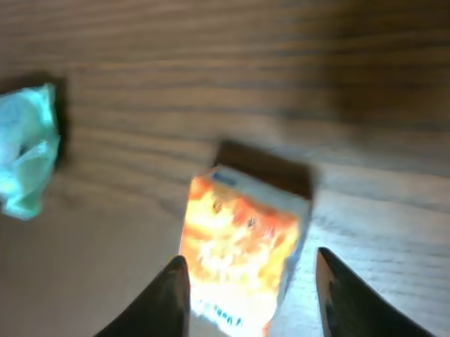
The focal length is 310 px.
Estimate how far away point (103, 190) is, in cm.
19.3
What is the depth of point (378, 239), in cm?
14.0
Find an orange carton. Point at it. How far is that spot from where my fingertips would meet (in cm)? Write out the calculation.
Where the fingertips would meet: at (243, 278), depth ≈ 9.5 cm
Orange carton: at (242, 248), depth ≈ 12.8 cm
Forward = object depth - fingertip depth = 12.8 - 9.5 = 3.3 cm
Right of the fingertips ≈ 0.0 cm
Down from the fingertips ≈ 0.0 cm
Total distance = sqrt(forward^2 + right^2 + down^2) = sqrt(3.3^2 + 0.0^2 + 0.0^2) = 3.3 cm
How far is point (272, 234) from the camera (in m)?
0.124
